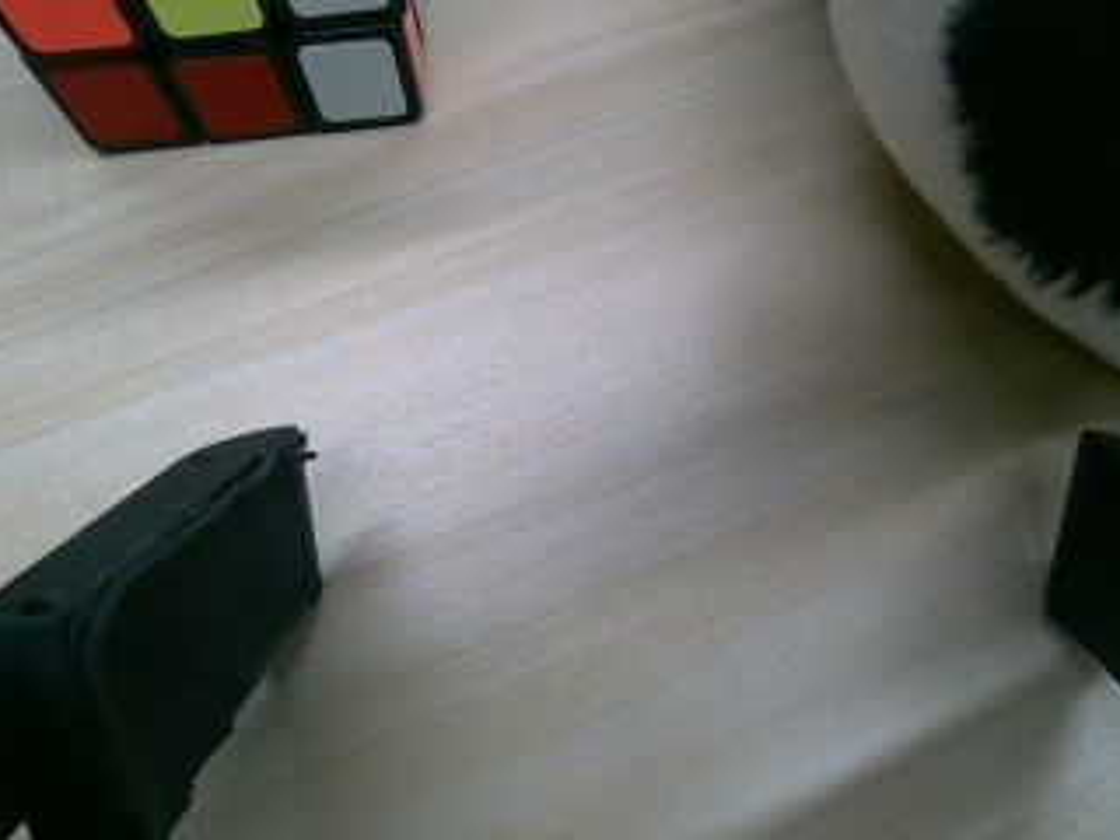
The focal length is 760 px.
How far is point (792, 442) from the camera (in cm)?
10.5
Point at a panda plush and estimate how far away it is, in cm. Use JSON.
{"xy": [1118, 134], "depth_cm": 5.3}
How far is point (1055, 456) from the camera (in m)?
0.105
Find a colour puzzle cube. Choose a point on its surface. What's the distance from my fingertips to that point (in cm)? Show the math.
Where the fingertips would meet: pixel (680, 470), depth ≈ 11.4 cm
Colour puzzle cube: pixel (166, 75), depth ≈ 11.7 cm
Ahead = object depth - fingertip depth = 11.7 - 11.4 = 0.3 cm
Right of the fingertips ≈ -7.9 cm
Down from the fingertips ≈ -6.1 cm
Distance = √(ahead² + right² + down²) = √(0.3² + (-7.9)² + (-6.1)²) = 10.0 cm
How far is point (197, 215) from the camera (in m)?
0.123
